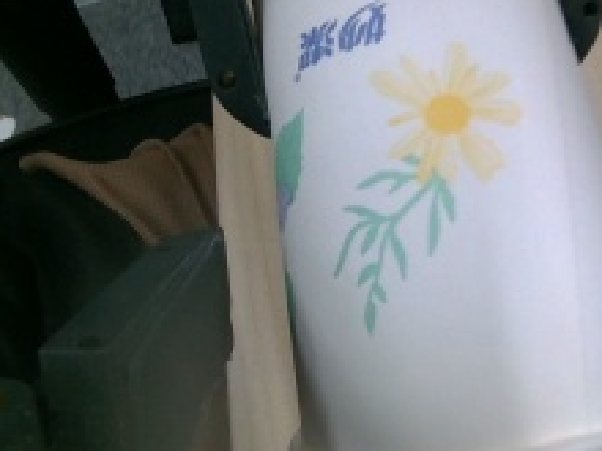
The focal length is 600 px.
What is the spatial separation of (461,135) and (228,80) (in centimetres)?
4.5

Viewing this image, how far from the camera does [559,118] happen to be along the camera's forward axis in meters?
0.079

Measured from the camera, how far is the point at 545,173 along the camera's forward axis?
0.244 ft

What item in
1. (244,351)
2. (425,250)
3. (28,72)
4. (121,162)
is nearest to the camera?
(425,250)

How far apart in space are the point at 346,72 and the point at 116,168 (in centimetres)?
27.2

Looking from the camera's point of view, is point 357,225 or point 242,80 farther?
point 242,80

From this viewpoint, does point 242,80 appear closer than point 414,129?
No

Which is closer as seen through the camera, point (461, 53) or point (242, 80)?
point (461, 53)

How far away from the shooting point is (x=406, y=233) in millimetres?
74

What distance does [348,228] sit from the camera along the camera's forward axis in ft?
0.259

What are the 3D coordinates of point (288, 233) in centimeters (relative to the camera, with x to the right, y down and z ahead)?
(-0.1, 0.1, 9.0)

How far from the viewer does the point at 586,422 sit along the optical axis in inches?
2.65

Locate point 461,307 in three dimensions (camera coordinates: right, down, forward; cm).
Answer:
(1.9, 1.0, 7.0)

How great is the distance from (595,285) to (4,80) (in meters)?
1.390

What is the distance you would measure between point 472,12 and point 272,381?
130 mm

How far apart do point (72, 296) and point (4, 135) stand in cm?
82.0

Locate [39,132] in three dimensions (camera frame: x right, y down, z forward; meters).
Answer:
(-0.183, -0.067, 0.460)

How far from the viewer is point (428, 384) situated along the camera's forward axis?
0.232ft

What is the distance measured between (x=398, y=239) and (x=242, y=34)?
0.151ft

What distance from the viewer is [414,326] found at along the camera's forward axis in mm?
72

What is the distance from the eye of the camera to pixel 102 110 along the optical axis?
0.455 metres

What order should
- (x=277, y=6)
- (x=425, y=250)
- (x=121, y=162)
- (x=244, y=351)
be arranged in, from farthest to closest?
(x=121, y=162)
(x=244, y=351)
(x=277, y=6)
(x=425, y=250)

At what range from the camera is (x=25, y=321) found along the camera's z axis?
10.77 inches
